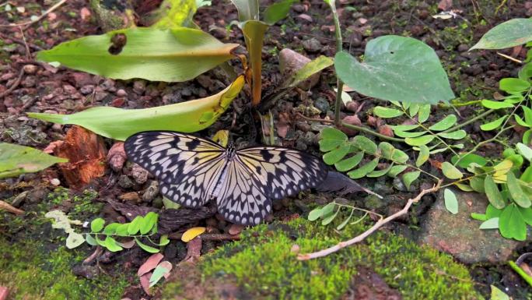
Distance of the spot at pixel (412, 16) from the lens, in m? 0.536 m
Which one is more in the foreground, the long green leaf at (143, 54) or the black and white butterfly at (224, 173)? the black and white butterfly
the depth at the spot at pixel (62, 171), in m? 0.437 m
